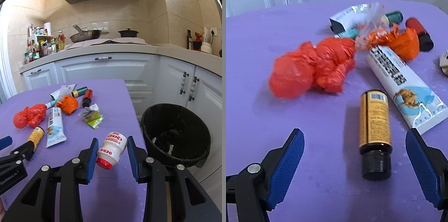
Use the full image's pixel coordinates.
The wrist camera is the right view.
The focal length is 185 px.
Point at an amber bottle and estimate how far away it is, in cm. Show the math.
Position in the image: (374, 131)
Endpoints: (359, 136), (390, 134)
Apparent size = sqrt((390 - 359)**2 + (136 - 134)**2) = 31 px
Actual size ~ 2.2 cm
Distance from the camera = focal length * actual size / apparent size = 185 * 2.2 / 31 = 13.1 cm
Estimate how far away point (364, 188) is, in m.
0.11
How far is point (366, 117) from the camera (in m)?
0.13
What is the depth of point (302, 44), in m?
0.17
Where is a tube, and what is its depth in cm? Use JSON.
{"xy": [407, 85], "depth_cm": 16.1}
